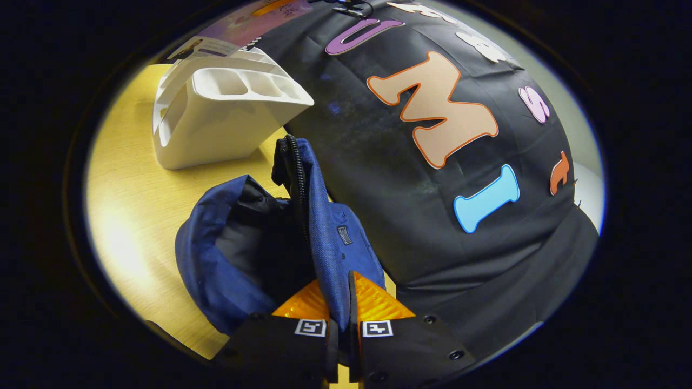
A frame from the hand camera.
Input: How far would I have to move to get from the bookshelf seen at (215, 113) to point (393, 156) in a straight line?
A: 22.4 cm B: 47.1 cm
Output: B
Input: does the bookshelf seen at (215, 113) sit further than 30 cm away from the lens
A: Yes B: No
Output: B
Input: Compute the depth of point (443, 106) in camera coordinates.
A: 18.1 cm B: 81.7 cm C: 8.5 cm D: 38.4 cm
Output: D
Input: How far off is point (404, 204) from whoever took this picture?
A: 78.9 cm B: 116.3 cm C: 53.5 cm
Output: C
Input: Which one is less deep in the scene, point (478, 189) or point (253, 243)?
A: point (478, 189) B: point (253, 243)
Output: B
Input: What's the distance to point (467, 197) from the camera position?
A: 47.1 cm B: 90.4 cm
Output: A
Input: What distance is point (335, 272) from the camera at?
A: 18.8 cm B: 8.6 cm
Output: B
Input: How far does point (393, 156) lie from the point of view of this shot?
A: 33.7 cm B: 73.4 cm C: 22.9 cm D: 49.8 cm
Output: D
